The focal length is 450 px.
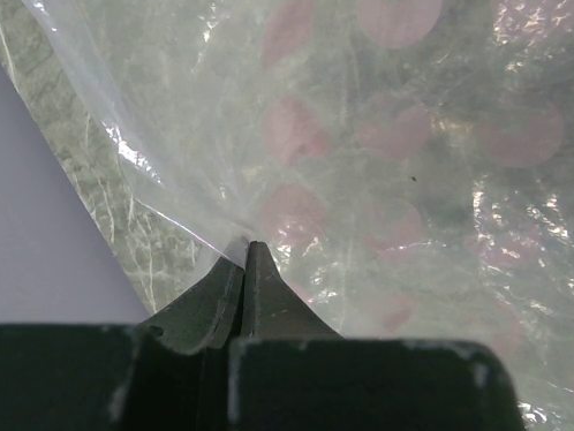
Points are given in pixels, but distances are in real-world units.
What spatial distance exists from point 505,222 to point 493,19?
87mm

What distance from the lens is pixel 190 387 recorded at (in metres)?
0.049

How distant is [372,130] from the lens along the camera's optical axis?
206 millimetres

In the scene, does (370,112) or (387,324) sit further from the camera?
(387,324)

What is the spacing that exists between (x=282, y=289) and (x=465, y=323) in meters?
0.172

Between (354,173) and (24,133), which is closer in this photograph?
(354,173)

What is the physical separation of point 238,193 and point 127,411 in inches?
8.94

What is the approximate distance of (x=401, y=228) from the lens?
8.93 inches

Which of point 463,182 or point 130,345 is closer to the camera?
point 130,345

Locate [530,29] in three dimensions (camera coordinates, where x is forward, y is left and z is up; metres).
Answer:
(0.162, -0.088, 0.067)

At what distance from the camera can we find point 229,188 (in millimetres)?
261

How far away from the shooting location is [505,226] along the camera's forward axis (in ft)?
0.671

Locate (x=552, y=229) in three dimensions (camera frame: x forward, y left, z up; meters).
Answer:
(0.197, -0.114, -0.006)

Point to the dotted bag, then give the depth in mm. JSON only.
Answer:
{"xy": [399, 149], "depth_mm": 206}

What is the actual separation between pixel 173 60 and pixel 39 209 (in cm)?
17.9

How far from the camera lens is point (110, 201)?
1.020 feet

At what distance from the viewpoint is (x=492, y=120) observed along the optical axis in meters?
0.183

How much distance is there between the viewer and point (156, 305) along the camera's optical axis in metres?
0.352
